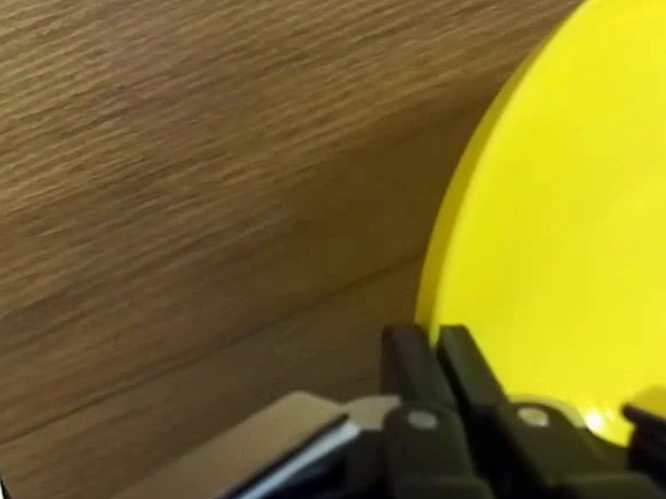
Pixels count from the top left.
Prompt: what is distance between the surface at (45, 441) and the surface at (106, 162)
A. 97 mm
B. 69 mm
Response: A

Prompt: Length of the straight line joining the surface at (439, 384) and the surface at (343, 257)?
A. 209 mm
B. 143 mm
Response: B

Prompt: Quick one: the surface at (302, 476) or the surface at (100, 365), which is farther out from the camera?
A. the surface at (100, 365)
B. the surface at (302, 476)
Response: A

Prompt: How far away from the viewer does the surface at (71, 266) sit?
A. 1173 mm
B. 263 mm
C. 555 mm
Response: B

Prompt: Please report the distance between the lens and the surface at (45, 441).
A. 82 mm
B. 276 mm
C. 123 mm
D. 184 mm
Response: B

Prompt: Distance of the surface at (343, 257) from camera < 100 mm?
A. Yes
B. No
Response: B

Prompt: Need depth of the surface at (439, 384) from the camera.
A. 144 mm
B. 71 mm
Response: A

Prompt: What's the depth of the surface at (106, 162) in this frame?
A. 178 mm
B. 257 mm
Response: B

